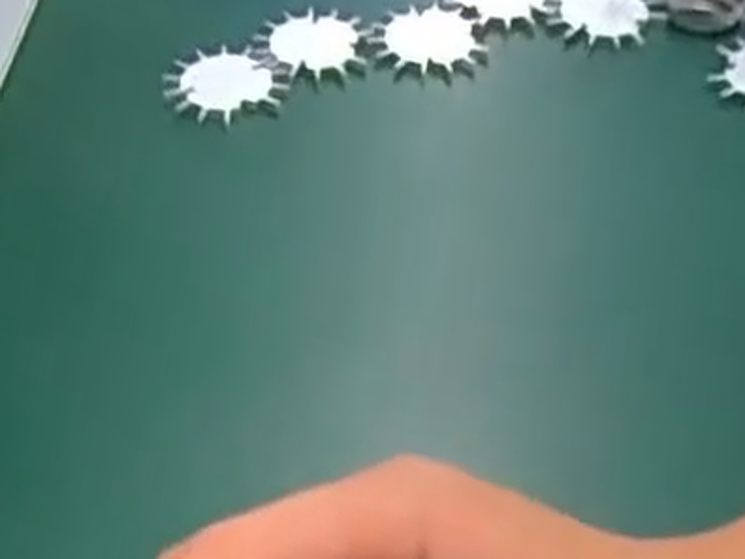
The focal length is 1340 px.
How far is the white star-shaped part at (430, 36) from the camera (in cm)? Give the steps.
Edge pixels: (380, 45), (483, 45)
True size ≈ 3.9 cm
Apparent size = 483 - 380 = 103 px
Depth = focal length · true size / apparent size = 1340 · 3.9 / 103 = 50.7 cm
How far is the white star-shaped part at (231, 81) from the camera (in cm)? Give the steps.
Edge pixels: (170, 103), (275, 67)
True size ≈ 4.0 cm
Apparent size = √((275 - 170)² + (103 - 67)²) = 111 px
Depth = focal length · true size / apparent size = 1340 · 4.0 / 111 = 48.3 cm
